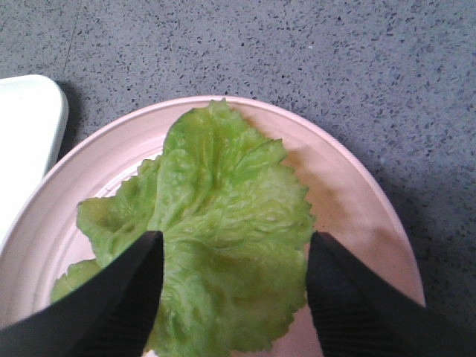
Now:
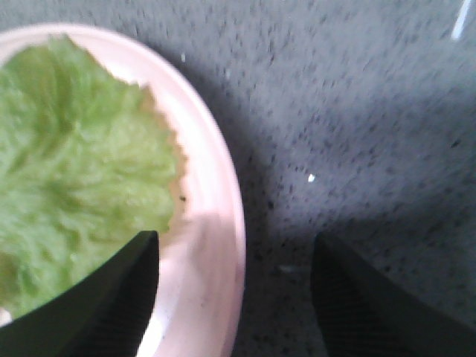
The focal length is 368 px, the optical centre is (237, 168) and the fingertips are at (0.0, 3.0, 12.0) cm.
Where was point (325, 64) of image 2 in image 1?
out of view
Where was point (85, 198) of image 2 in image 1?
[229, 256]
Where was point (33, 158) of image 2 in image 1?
[188, 212]
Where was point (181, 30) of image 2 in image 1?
[336, 111]
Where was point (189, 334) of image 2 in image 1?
out of view
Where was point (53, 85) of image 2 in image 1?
[211, 144]
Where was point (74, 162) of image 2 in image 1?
[221, 218]
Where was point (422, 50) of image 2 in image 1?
out of view
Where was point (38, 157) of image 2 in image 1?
[192, 212]
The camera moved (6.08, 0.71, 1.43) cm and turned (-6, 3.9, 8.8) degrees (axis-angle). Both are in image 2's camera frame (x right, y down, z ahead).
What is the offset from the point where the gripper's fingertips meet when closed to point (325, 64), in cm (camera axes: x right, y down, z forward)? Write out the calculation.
Same point in image 1: out of view, so can't triangulate
Estimated depth ≈ 16.3 cm
Right of the camera = (x − centre x) × depth / focal length = (325 − 237) × 16.3 / 368 = 3.9 cm
Down from the camera = (y − centre y) × depth / focal length = (64 − 168) × 16.3 / 368 = -4.6 cm
From the fingertips = (right, down, depth) − fingertips = (3.9, -4.6, 16.3) − (0.0, 3.0, 12.0) = (3.9, -7.6, 4.3) cm
Would closing now pinch that exact spot? no
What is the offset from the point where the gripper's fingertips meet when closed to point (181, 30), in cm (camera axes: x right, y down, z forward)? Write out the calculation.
Same point in image 1: (336, 111)
Lens distortion: small
Corrected for the turn = (336, 111) rotated by (6, -3.9, -8.8) degrees = (299, 59)
Shift in x = 299 − 181 = 118 px
Pixels from centre = 299 − 237 = 62 px
Depth = (focal length × move right − pixels from centre × move ahead) / shift = (368 × 6.08 − 62 × 1.43) / 118 = (2237.44 − 88.66) / 118 = 2148.78 / 118 = 18.2 cm
Right of the camera = (x − centre x) × depth / focal length = (181 − 237) × 18.2 / 368 = -2.8 cm
Down from the camera = (y − centre y) × depth / focal length = (30 − 168) × 18.2 / 368 = -6.8 cm
From the fingertips = (right, down, depth) − fingertips = (-2.8, -6.8, 18.2) − (0.0, 3.0, 12.0) = (-2.8, -9.8, 6.2) cm
Would closing now pinch that exact spot? no
